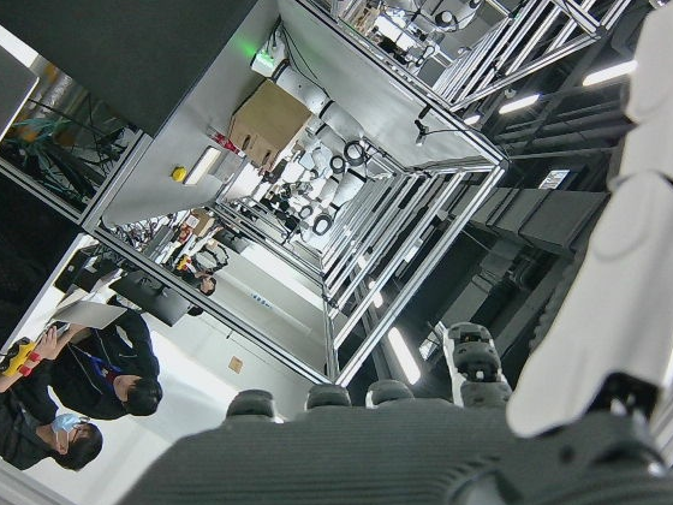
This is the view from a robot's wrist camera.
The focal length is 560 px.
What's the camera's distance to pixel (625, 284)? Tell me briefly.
Approximately 96 mm.

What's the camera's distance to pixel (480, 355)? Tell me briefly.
Approximately 222 mm.

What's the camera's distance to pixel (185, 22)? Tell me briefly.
Approximately 604 mm.

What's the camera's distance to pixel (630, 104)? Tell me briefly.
Approximately 118 mm.

